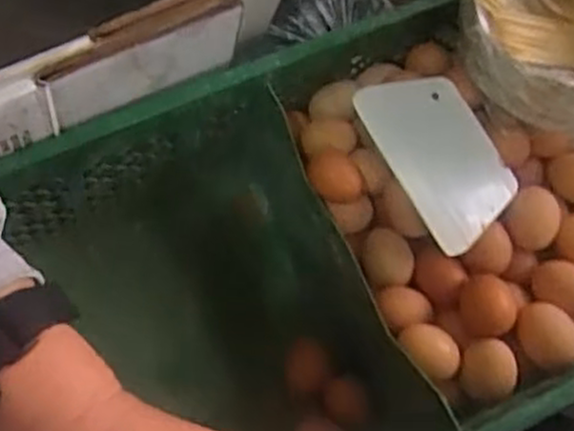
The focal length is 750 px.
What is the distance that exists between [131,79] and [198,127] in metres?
0.105

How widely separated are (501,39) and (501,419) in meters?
0.277

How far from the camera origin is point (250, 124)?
71.0cm

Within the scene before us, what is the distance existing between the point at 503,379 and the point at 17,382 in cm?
42.6

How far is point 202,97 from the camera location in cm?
60.8

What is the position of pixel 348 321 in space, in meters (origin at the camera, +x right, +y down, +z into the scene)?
(0.052, 0.093, 0.701)

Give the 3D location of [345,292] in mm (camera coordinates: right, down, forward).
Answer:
(50, 67, 705)

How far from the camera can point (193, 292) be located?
0.733m

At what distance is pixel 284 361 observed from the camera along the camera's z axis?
715 millimetres

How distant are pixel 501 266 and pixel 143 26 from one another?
0.360 m

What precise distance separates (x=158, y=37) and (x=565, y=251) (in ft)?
1.271

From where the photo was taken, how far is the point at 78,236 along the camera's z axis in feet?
2.335

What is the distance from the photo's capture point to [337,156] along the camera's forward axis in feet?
2.117

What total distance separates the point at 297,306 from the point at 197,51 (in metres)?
0.265

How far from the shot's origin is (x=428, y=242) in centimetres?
67.3

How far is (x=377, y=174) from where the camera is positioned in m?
0.677

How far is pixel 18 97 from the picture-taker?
489 mm

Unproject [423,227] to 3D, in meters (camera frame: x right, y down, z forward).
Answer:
(0.113, 0.008, 0.666)
